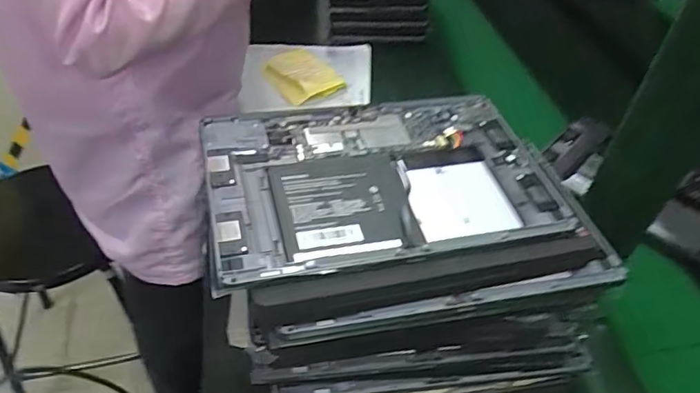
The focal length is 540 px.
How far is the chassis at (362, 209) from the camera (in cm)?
41.3
